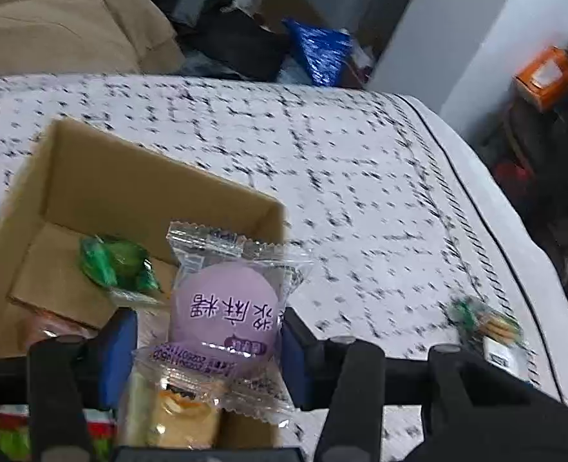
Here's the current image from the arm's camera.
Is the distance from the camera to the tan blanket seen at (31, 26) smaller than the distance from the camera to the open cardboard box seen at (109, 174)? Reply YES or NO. NO
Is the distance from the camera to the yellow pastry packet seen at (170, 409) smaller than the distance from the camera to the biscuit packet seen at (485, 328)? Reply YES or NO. YES
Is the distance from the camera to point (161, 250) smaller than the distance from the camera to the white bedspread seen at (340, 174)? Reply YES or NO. YES
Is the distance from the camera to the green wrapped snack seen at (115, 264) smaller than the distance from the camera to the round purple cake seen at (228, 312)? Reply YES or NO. NO
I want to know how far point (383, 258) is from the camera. Roughly 42.8 centimeters.
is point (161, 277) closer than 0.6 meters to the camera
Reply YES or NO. YES
